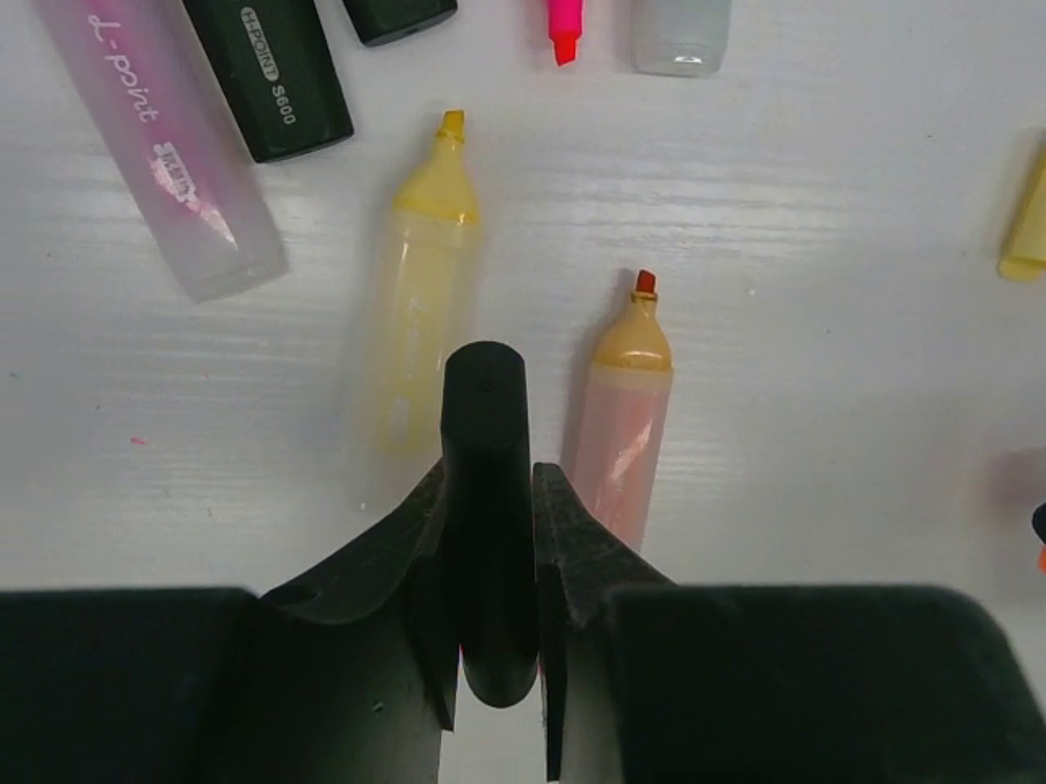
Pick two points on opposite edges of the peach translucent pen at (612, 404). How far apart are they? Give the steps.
Real size: about 2.3 cm
Edges: (583, 400), (666, 414)
Apparent size = sqrt((666 - 583)^2 + (414 - 400)^2) = 84 px
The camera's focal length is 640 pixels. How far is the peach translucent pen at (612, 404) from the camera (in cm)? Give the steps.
Distance from the camera = focal length * real size / apparent size = 640 * 2.3 / 84 = 17.5 cm
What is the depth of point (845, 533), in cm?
21.5
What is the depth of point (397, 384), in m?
0.16
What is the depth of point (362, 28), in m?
0.14
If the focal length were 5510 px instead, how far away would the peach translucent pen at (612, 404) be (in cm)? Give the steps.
Distance from the camera = focal length * real size / apparent size = 5510 * 2.3 / 84 = 150.9 cm
